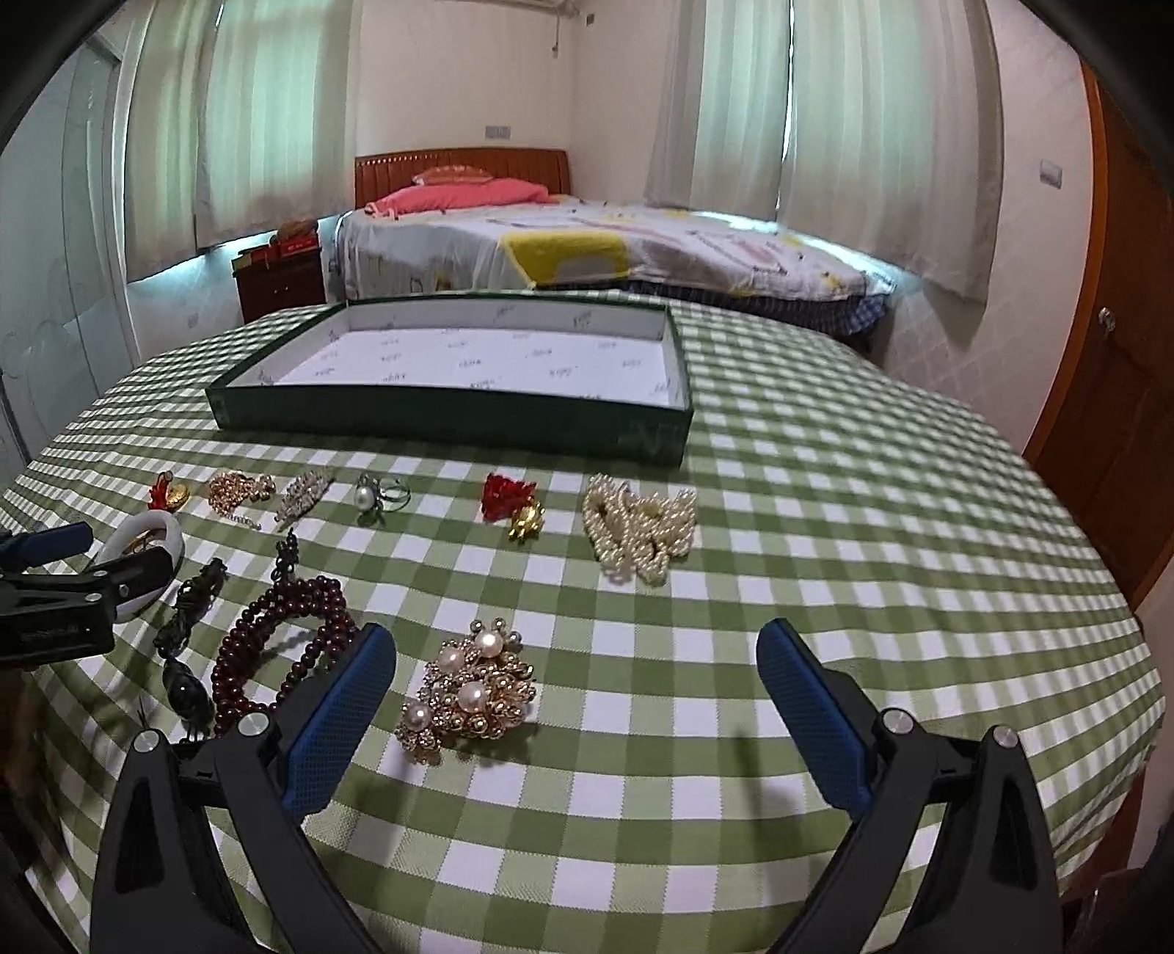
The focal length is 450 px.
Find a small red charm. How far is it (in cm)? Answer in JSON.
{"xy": [503, 494], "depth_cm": 19.7}
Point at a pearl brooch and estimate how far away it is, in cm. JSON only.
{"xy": [633, 531], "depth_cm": 18.2}
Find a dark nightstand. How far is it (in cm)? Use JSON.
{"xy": [291, 279], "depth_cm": 165.6}
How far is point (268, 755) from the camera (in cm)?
5.6
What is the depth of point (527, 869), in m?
0.089
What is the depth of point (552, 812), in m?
0.104
